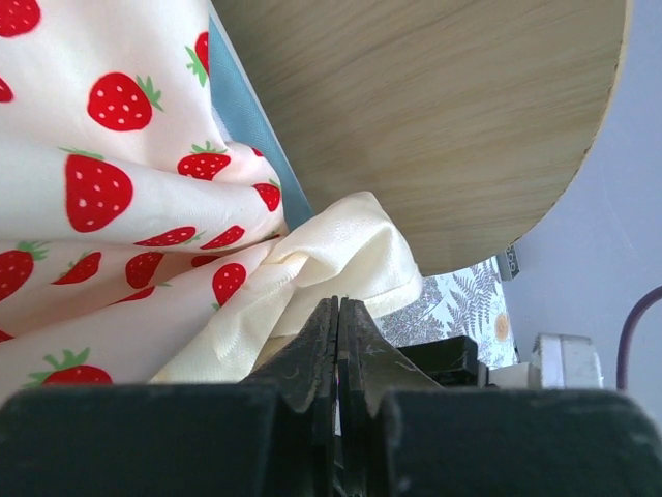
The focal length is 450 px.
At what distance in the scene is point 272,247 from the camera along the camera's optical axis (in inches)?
6.70

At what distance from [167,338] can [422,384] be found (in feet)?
0.26

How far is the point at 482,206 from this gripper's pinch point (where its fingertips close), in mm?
97

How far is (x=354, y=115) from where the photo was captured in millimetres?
225

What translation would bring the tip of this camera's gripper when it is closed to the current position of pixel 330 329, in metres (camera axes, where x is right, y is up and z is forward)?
(-0.005, 0.000, -0.039)

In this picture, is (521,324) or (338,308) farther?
(521,324)

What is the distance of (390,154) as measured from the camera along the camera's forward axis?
8.86 inches

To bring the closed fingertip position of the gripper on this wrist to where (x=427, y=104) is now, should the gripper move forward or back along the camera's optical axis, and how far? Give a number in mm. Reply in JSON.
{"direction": "forward", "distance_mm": 45}

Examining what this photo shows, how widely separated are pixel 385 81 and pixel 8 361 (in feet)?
0.57

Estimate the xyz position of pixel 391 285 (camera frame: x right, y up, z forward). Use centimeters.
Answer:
(2.6, -1.6, 19.0)

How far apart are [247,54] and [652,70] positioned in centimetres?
47.4

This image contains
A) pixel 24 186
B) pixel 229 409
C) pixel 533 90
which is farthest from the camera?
pixel 533 90

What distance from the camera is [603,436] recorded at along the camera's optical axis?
30mm

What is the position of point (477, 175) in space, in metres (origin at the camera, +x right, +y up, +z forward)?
(0.067, 0.033, 0.199)

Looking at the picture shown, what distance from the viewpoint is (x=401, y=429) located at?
3.1 centimetres

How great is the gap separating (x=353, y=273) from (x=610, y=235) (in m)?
0.52

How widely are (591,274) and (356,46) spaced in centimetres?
54.4

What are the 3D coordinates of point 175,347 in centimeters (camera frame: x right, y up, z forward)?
(-4.4, -2.8, 12.8)

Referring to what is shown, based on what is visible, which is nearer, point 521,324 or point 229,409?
point 229,409

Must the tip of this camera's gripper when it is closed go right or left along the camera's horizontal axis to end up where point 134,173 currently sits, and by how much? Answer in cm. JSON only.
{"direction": "left", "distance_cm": 4.8}

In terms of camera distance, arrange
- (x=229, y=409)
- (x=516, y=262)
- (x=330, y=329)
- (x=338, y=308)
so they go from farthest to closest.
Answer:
1. (x=516, y=262)
2. (x=338, y=308)
3. (x=330, y=329)
4. (x=229, y=409)

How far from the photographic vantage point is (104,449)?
3.1cm

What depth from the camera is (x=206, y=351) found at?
0.428 feet

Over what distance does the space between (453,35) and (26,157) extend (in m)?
0.15

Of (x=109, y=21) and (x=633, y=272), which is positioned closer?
(x=109, y=21)

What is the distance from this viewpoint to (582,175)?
0.56m

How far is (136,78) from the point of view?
0.412ft
